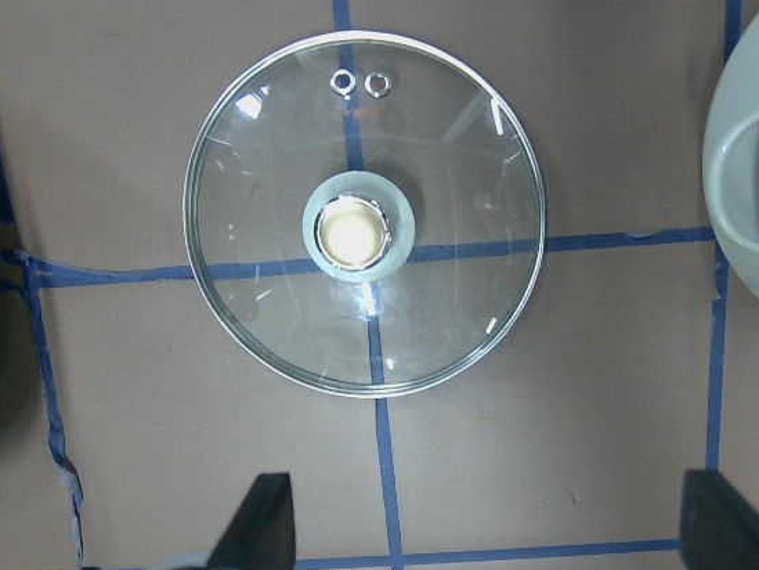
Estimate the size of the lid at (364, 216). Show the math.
Actual span ~ 23.7 cm
Opposite edges: (364, 32), (364, 396)
Span in the image = 396 - 32 = 364 px
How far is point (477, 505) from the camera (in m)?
0.484
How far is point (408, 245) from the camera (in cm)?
39.6
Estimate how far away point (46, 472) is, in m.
0.479
